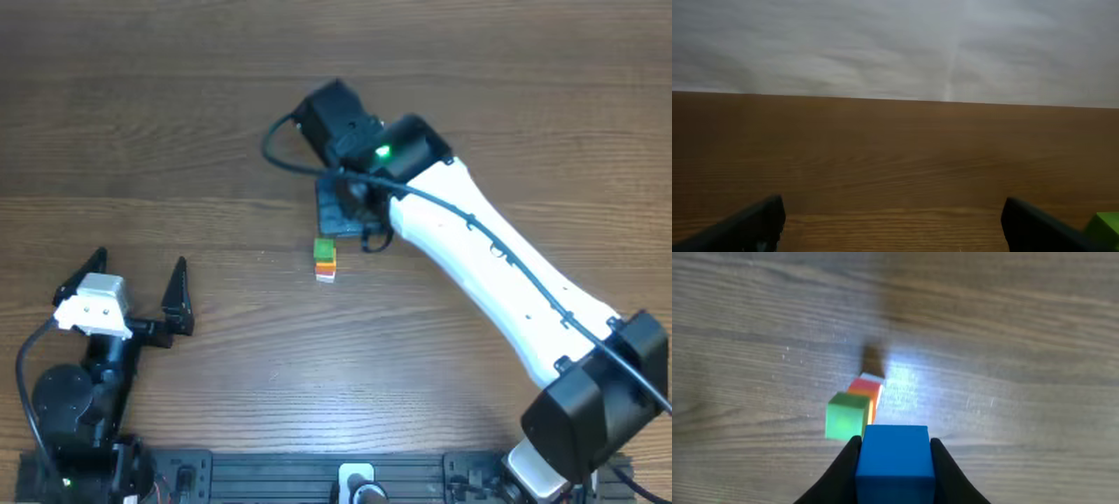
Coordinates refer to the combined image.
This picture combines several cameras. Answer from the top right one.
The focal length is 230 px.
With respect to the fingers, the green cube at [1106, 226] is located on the right.
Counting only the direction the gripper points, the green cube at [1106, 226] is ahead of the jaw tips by 3.4 in.
